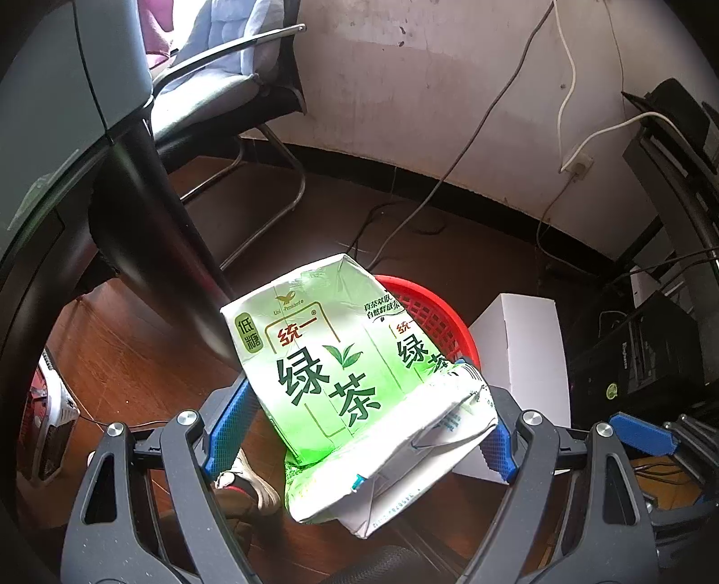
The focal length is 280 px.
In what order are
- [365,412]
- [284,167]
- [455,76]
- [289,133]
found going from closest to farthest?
[365,412], [455,76], [289,133], [284,167]

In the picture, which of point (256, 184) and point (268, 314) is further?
point (256, 184)

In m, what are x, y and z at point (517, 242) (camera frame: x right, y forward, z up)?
(0.628, 0.963, 0.194)

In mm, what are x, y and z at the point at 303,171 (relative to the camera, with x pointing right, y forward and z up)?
(-200, 918, 433)

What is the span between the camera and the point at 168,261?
166mm

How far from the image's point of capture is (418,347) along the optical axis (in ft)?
0.374

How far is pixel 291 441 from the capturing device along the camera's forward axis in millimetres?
91

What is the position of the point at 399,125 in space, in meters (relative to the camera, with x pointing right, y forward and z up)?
(0.126, 0.755, 0.523)

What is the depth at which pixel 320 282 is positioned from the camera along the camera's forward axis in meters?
0.118

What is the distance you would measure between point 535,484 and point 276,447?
2.319 ft

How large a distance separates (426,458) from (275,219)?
2.993 ft

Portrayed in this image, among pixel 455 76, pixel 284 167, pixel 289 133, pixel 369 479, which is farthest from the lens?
pixel 284 167

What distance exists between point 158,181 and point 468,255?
94.5cm

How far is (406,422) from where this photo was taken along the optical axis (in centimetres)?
7.6

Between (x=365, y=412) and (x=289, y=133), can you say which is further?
(x=289, y=133)

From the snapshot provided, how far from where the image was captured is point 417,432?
0.072m

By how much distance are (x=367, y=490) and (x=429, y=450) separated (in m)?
0.023

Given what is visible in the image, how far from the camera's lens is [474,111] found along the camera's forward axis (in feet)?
2.074

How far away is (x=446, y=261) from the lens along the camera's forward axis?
0.899 m

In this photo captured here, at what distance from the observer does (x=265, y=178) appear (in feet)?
3.463

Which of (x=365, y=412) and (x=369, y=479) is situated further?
(x=365, y=412)

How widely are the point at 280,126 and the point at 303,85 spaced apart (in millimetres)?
199

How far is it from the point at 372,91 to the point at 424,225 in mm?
501
